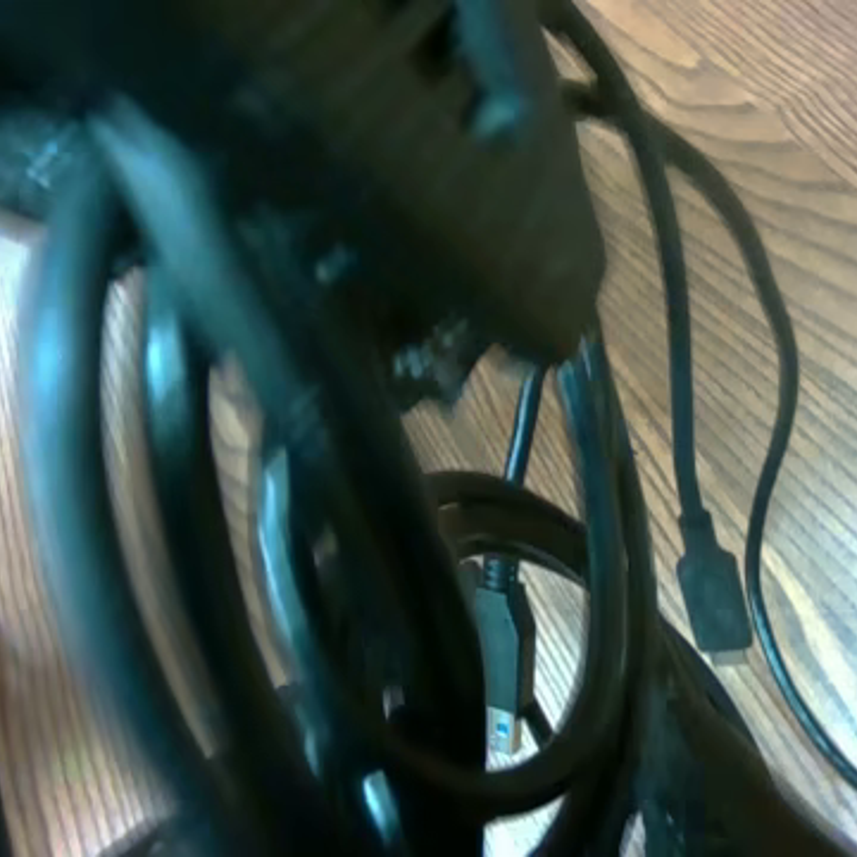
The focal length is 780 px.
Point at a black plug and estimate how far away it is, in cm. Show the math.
Location: (708, 567)
Edges: (694, 516), (731, 663)
Size in the image = sqrt((731 - 694)**2 + (663 - 516)**2) = 152 px
Actual size ~ 5.7 cm
Distance = focal length * actual size / size in the image = 780 * 5.7 / 152 = 29.2 cm
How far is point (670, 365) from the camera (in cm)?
33.0
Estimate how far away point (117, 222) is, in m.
0.057
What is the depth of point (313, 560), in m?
0.074
